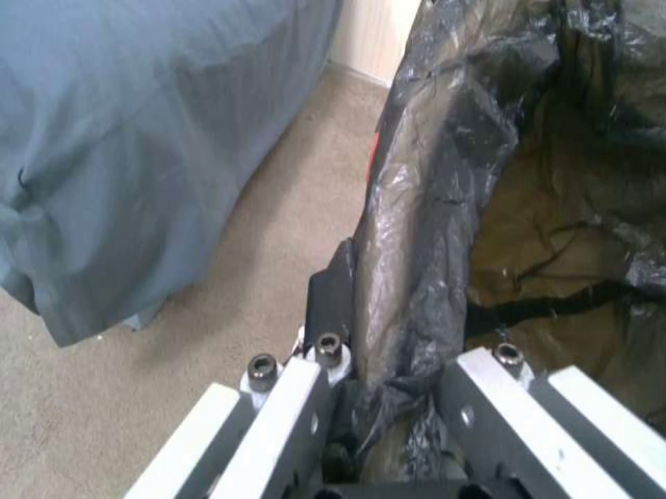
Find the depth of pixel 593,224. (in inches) Roughly 7.5 inches
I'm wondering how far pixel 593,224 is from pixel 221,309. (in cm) Roughly 42.6 centimetres
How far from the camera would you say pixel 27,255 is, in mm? Roughly 201 millimetres
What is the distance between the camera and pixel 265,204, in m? Roughly 0.607 metres
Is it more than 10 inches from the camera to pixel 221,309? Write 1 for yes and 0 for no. 1
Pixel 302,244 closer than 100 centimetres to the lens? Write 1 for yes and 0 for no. 1
